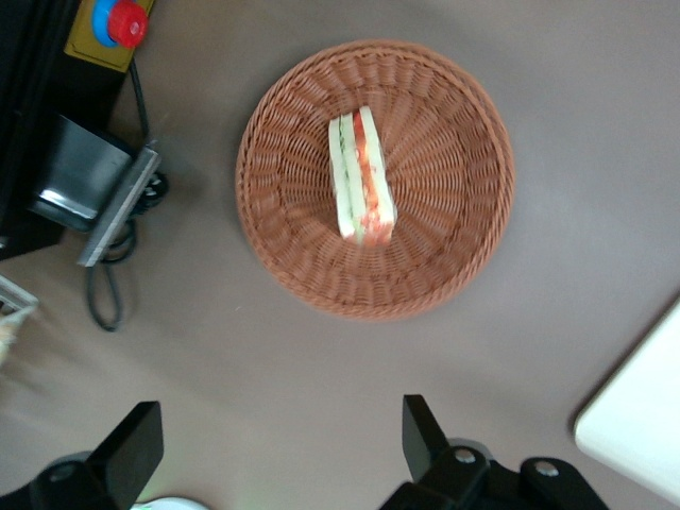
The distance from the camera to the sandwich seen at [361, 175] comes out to 16 inches.
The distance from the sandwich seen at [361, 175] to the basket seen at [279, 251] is 6 inches.
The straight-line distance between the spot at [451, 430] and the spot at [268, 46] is 21 inches.
